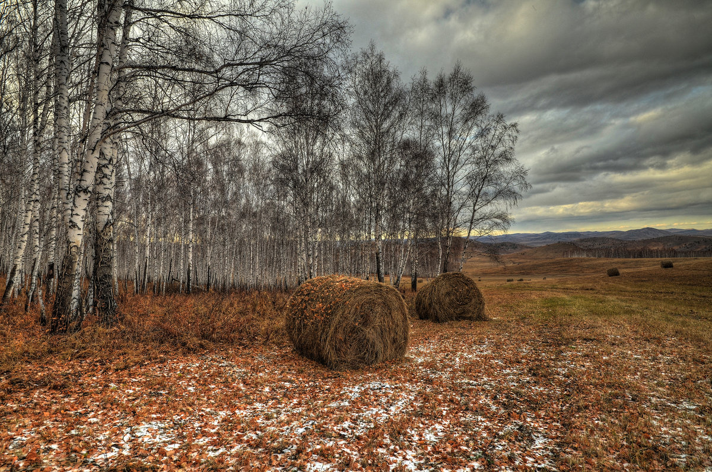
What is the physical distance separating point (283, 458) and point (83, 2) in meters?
8.75

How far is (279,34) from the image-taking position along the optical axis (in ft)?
18.9

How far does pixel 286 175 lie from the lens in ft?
49.0

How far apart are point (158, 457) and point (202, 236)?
23.7 m

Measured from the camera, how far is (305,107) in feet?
21.0

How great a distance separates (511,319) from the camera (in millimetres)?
12656

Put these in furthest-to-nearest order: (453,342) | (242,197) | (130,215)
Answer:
(242,197), (130,215), (453,342)

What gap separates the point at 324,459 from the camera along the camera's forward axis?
10.7 feet

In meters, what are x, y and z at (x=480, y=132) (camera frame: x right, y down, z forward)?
(8.50, -7.07, 18.94)

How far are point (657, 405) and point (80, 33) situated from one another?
46.7 feet

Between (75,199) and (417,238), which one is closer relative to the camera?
(75,199)

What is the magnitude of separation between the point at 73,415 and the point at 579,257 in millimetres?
74885

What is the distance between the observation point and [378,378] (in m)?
6.04

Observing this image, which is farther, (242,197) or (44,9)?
(242,197)

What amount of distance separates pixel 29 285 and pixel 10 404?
8420 mm

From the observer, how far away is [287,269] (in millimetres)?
28266

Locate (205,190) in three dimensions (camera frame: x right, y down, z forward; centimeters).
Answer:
(-904, -271, 1672)

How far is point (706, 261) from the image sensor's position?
28.2 meters

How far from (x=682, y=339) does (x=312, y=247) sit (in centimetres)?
1359

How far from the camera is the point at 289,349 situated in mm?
7723

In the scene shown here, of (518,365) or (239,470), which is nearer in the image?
(239,470)

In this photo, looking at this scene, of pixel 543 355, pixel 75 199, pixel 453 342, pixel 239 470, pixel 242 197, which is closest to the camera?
pixel 239 470

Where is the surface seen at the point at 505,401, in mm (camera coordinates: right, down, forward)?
(2640, 2918, 4922)
